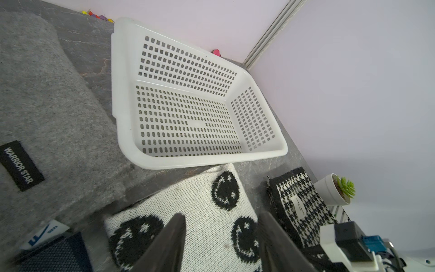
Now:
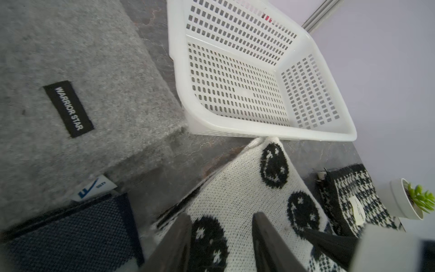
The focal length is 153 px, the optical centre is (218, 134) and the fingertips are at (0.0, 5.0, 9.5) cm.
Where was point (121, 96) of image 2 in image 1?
[71, 147]
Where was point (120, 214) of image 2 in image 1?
[73, 253]
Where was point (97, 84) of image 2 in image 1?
[47, 139]
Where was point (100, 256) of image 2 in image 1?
out of view
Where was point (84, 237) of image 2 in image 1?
out of view
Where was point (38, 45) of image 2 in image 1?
out of view
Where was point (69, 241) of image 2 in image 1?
out of view
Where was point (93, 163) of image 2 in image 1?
[44, 211]
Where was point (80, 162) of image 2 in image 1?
[31, 211]
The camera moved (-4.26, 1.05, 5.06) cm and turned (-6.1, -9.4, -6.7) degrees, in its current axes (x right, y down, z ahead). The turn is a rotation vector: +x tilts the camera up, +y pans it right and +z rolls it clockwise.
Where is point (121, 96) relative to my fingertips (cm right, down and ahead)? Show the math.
Match in image 1: (71, 147)
Lens distortion: small, but non-square pixels can throw off triangulation
Depth ≈ 15.0 cm
Right of the camera ≈ -9.6 cm
Down from the camera ≈ -3.5 cm
From the fingertips = (right, down, depth) − fingertips = (-9.6, -3.5, 15.0) − (0.0, 5.0, 9.5) = (-9.6, -8.5, 5.5) cm
Would closing now pinch that exact spot? no
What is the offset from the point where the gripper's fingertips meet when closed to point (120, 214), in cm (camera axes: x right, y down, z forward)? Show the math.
Match in image 1: (73, 253)
Lens distortion: small, but non-square pixels can throw off triangulation
Depth ≈ 13.3 cm
Right of the camera ≈ -8.5 cm
Down from the camera ≈ 6.6 cm
From the fingertips = (right, down, depth) − fingertips = (-8.5, 6.6, 13.3) − (0.0, 5.0, 9.5) = (-8.5, 1.6, 3.8) cm
Would closing now pinch that exact spot? no
